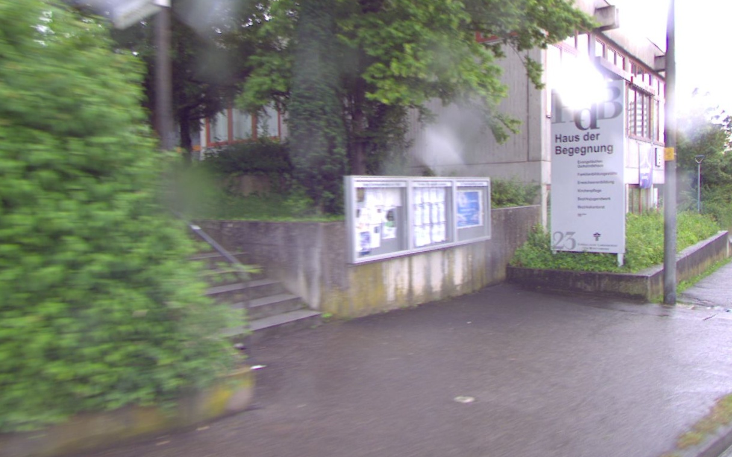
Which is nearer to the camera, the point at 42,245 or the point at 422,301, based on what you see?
the point at 42,245

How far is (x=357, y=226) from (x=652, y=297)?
5.67 metres

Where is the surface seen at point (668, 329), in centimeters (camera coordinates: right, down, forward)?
(383, 123, 779)

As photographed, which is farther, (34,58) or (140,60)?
(140,60)

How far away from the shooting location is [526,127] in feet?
43.7

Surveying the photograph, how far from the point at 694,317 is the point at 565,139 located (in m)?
4.05

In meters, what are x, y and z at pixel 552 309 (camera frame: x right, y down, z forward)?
(2.66, 1.12, 8.72)

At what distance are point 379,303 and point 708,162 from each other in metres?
34.3

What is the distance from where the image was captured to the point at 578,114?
11234 millimetres

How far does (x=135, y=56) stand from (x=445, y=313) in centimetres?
533

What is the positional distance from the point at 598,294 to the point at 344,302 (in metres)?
5.22

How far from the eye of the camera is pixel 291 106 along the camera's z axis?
315 inches

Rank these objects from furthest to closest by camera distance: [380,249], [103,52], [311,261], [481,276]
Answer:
[481,276] → [380,249] → [311,261] → [103,52]

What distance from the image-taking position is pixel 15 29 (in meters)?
3.48

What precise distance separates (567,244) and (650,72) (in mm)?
13887

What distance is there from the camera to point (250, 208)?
8980 millimetres

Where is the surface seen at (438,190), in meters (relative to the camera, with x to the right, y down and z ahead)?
(1.12, -0.57, 9.38)

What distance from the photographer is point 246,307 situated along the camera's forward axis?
647cm

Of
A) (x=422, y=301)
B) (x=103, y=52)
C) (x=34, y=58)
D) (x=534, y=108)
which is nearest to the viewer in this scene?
(x=34, y=58)

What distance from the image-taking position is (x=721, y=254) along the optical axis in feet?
57.6

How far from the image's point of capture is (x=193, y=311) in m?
6.22

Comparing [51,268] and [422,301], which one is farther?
[422,301]

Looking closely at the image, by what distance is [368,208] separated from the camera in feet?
25.9
